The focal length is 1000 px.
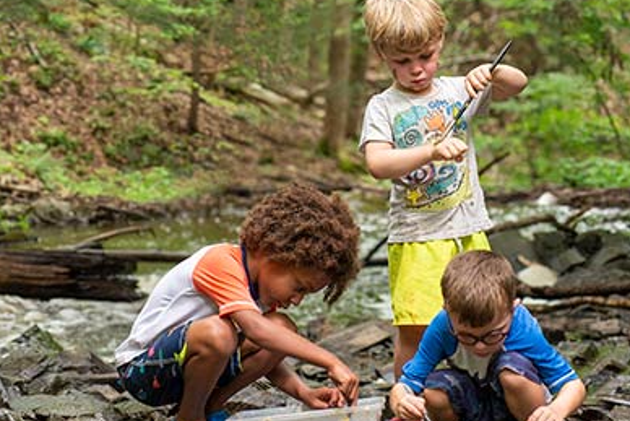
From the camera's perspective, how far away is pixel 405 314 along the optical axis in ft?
12.7

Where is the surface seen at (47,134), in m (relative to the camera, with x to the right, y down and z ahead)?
(-4.24, -1.21, 15.74)

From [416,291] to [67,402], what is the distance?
156 centimetres

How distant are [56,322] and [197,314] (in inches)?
143

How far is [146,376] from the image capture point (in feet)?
11.1

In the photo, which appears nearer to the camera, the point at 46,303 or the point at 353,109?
the point at 46,303

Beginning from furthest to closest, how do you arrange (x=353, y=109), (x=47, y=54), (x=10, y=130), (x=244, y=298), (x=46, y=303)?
(x=353, y=109) → (x=47, y=54) → (x=10, y=130) → (x=46, y=303) → (x=244, y=298)

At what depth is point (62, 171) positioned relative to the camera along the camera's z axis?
47.7 ft

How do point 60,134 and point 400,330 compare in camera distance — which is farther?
point 60,134

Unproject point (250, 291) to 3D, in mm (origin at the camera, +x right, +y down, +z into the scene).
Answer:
(-213, 270, 3303)

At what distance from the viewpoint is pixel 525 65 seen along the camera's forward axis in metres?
20.6

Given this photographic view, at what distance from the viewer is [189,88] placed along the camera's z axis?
19382 mm

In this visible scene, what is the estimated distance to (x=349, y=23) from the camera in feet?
64.5

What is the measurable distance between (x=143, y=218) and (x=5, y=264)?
6.21 metres

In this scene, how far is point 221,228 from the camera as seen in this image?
39.6ft

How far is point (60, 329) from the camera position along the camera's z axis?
21.3ft

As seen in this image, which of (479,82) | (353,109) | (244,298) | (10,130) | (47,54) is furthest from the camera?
(353,109)

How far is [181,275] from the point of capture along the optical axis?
3.37 meters

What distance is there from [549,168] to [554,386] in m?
16.1

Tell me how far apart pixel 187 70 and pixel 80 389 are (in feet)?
54.2

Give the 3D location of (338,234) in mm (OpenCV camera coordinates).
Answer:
(76, 79, 3221)

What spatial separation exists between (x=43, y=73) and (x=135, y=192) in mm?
4344

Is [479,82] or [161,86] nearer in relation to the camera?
[479,82]
